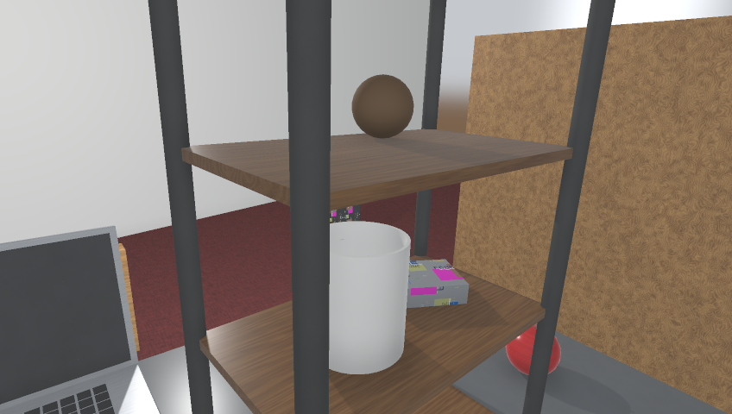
Prompt: Tell me the distance between the ball at (x=382, y=106) and the mug at (x=367, y=296). Use cm. Answer in a sentence.
Response: The mug at (x=367, y=296) lies at a distance from the ball at (x=382, y=106) of about 19.0 centimeters.

Prompt: please estimate depth for the ball at (x=382, y=106)
Use cm. Answer in a sentence.
Response: The camera's distance to the ball at (x=382, y=106) comes out to 41.8 centimeters.

Prompt: What depth would a depth sensor at the camera report for the mug at (x=367, y=296) in cm? Answer in a sentence.
Response: Measured from the camera, the mug at (x=367, y=296) is 34.4 centimeters away.

Prompt: Need depth of the box at (x=435, y=285) from the camera. Use cm. Answer in a sentence.
Response: The estimated depth of the box at (x=435, y=285) from the camera is 47.5 centimeters.

Prompt: What's the depth to the point at (x=281, y=197) in cm? Answer in a sentence.
Response: The camera is separated from the point at (x=281, y=197) by 24.1 centimeters.

Prompt: Identify the one closer to the camera: the point at (x=185, y=123) or the point at (x=228, y=394). Answer in a sentence.
Response: Looking at the point at (x=185, y=123) and the point at (x=228, y=394), what sits nearer the lens is the point at (x=185, y=123).

Prompt: Taking depth into account, what's the distance between the point at (x=228, y=394) and the box at (x=435, y=285) in cm? Answer in a sentence.
Response: The distance of the point at (x=228, y=394) from the box at (x=435, y=285) is about 36.1 centimeters.

